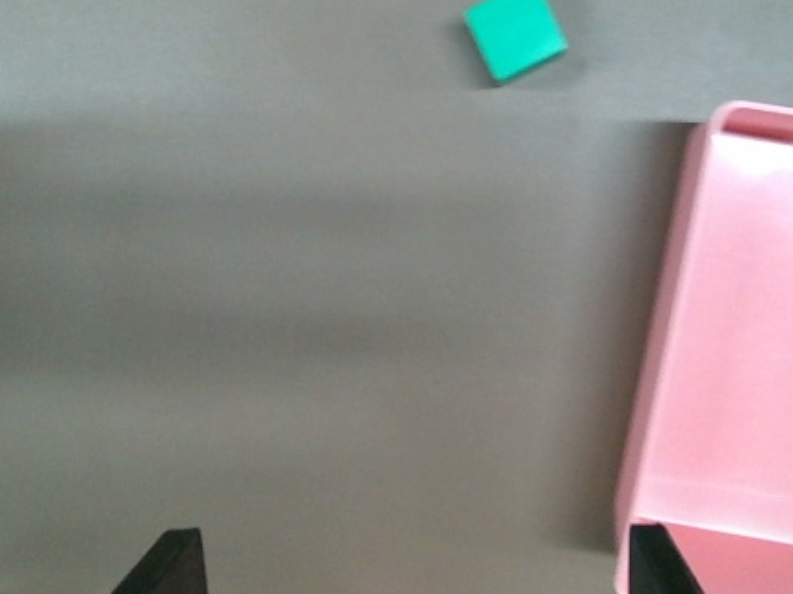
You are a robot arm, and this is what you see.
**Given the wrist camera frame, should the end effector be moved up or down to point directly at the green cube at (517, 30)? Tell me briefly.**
Up, in the image.

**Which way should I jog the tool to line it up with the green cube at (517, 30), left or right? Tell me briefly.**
I'd say right.

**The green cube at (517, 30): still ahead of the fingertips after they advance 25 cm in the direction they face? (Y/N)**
Y

